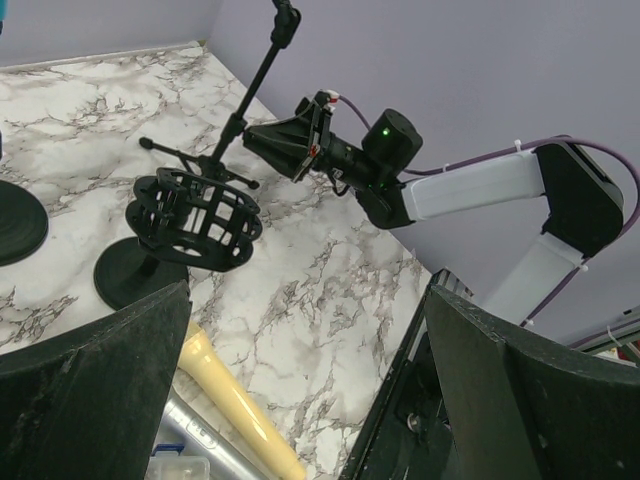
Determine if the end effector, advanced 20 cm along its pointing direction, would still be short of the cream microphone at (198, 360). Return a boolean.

false

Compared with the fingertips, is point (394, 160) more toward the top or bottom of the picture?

top

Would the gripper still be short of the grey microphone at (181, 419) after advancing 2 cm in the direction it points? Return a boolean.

true

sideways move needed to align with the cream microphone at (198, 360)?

left by 13.1 cm

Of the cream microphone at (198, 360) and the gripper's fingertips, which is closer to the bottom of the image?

the cream microphone at (198, 360)

